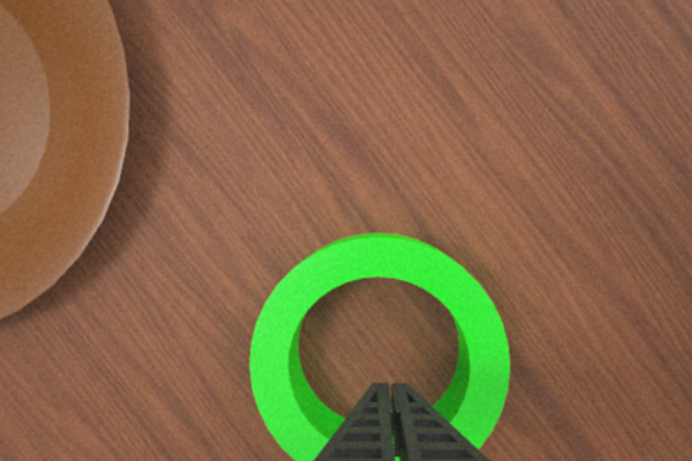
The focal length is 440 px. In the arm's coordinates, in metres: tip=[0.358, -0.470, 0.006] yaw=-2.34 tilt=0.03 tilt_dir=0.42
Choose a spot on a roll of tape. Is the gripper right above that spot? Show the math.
Roll of tape: at (368, 258)
Spot straight below the gripper: (386, 354)
Gap right in the image ≈ -0.008 m
Gap up in the image ≈ 0.049 m
Image right, in the arm's axes = (cos(yaw), sin(yaw)) = (cos(-2.34), sin(-2.34)) = (-0.696, -0.718)
Image up, in the arm's axes = (-sin(yaw), cos(yaw)) = (0.718, -0.696)
Move = gap right × image right + gap up × image up = -0.008 × (-0.696, -0.718) + 0.049 × (0.718, -0.696) = (0.041, -0.028) m
Goal = tip + move = (0.358, -0.470) + (0.041, -0.028) = (0.399, -0.498) m
Distance to move = √(0.041² + (-0.028)²) = 0.050 m
Lined up (within 0.02 m)? 0.050 ≥ 0.02, so no
